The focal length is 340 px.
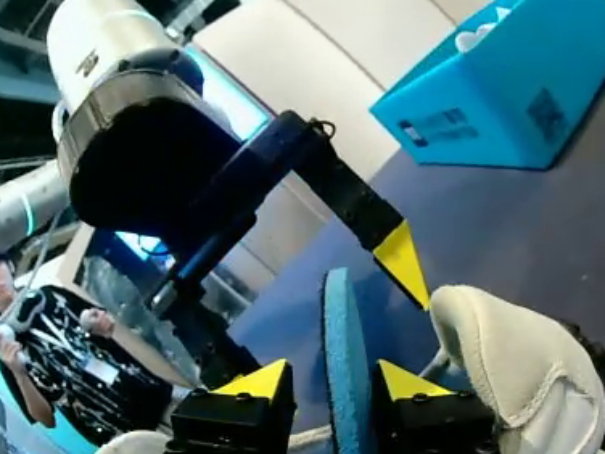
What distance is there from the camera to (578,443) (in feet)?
0.201

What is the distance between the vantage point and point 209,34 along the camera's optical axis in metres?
1.716

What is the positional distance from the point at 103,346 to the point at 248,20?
192.6 centimetres

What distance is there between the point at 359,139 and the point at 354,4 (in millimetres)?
989

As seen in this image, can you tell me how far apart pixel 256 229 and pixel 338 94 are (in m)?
0.982

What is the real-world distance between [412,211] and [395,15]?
209.4 cm

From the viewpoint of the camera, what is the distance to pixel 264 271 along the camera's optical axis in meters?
2.242

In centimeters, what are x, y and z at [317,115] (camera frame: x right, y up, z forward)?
(8.1, 64.9, 189.3)

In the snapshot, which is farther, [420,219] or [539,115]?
[420,219]

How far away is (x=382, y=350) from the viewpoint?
0.303m

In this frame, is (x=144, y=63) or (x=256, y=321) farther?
(x=256, y=321)

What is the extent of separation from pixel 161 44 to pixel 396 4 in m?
2.364

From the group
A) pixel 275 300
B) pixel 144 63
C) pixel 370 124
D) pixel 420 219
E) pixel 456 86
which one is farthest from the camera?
pixel 370 124

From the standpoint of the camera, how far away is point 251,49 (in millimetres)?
1792

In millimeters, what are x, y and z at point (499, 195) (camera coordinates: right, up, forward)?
(208, 35, 316)

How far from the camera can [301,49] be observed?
1.911m

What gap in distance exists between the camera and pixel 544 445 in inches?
2.47

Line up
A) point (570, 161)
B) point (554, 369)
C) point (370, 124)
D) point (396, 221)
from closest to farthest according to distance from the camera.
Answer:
1. point (554, 369)
2. point (396, 221)
3. point (570, 161)
4. point (370, 124)

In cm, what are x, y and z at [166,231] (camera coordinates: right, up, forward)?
(-6.9, -0.2, 16.3)

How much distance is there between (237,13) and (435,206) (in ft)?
6.487

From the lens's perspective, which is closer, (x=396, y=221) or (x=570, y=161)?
(x=396, y=221)

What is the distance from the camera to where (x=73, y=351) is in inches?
39.88

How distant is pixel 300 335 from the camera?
0.491m
